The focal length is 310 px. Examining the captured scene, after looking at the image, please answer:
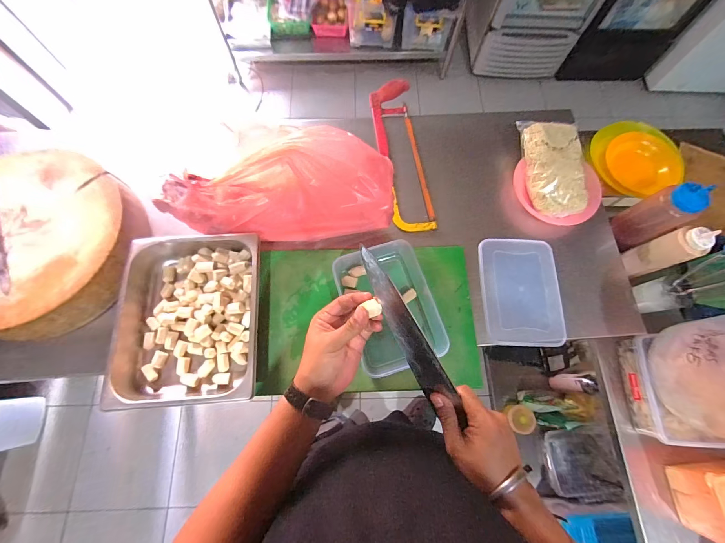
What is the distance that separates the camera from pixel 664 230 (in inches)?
25.86

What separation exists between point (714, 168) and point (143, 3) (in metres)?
2.692

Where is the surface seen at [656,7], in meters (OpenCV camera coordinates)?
(1.471, -1.322, 1.548)

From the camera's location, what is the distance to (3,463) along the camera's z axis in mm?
1221

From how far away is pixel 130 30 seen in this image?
1.777 m

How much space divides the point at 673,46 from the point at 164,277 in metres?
2.601

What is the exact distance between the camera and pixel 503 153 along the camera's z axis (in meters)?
0.775

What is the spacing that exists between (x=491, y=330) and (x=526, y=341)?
73 millimetres

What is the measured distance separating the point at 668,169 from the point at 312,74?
1.759m

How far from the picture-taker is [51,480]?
1.247 meters

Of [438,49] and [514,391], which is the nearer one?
[514,391]

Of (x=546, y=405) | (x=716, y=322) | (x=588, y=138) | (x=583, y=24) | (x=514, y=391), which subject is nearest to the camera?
(x=716, y=322)

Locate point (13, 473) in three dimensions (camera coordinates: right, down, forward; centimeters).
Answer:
(-138.2, 79.9, 122.5)

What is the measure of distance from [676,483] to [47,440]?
2.064m

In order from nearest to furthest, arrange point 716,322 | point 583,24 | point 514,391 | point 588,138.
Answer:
point 716,322, point 588,138, point 514,391, point 583,24

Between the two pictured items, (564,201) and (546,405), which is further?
(546,405)

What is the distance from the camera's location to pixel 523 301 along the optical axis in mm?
665

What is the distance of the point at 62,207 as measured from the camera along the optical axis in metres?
0.619

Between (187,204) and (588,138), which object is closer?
(187,204)

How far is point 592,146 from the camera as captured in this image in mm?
785

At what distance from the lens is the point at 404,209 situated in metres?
0.733

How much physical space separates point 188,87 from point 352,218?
6.477ft

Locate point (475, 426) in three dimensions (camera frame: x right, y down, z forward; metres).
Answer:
(0.131, 0.179, 0.358)
